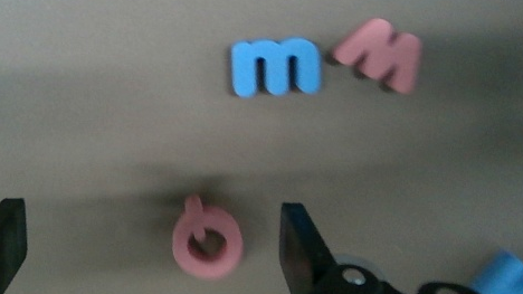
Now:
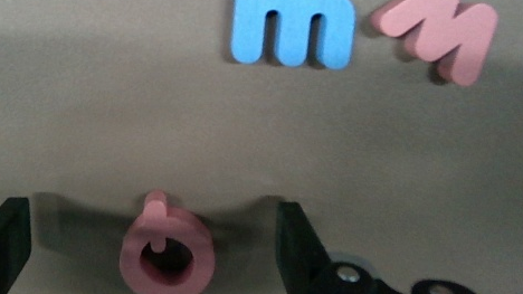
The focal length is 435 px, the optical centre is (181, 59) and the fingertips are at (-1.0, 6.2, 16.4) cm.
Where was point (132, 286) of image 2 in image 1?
[182, 266]
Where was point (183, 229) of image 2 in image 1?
[216, 220]
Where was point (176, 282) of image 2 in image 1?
[216, 259]
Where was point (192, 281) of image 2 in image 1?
[228, 257]
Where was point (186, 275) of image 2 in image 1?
[222, 253]
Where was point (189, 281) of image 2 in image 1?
[226, 257]
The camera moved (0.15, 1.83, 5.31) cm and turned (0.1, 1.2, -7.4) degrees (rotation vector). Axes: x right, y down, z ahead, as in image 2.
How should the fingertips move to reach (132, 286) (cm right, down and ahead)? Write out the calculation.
Same point in image 1: (182, 266)
Lens distortion: small
Corrected for the turn = (182, 266) rotated by (-0.1, -1.2, 7.4) degrees = (146, 265)
Shift in y = 265 − 286 = -21 px
Pixels from centre = 265 − 59 = 206 px
Depth = (focal length × move down − pixels from centre × move ahead) / shift = (435 × 1.83 − 206 × 5.31) / (-21) = (796.05 − 1093.86) / (-21) = -297.81 / (-21) = 14.2 cm
Right of the camera = (x − centre x) × depth / focal length = (132 − 181) × 14.2 / 435 = -1.6 cm
Down from the camera = (y − centre y) × depth / focal length = (286 − 59) × 14.2 / 435 = 7.4 cm
Offset = (right, down, depth) − fingertips = (-1.6, 7.4, 14.2) − (-1.0, 6.2, 16.4) = (-0.6, 1.2, -2.2) cm
Between the fingers? maybe
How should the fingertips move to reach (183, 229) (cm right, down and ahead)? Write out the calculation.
Same point in image 1: (216, 220)
Lens distortion: small
Corrected for the turn = (216, 220) rotated by (-0.1, -1.2, 7.4) degrees = (186, 223)
Shift in y = 223 − 229 = -6 px, too small to triangulate
Estimated depth ≈ 14.1 cm
Right of the camera = (x − centre x) × depth / focal length = (183 − 181) × 14.1 / 435 = 0.1 cm
Down from the camera = (y − centre y) × depth / focal length = (229 − 59) × 14.1 / 435 = 5.5 cm
Offset = (right, down, depth) − fingertips = (0.1, 5.5, 14.1) − (-1.0, 6.2, 16.4) = (1.1, -0.7, -2.3) cm
Between the fingers? yes
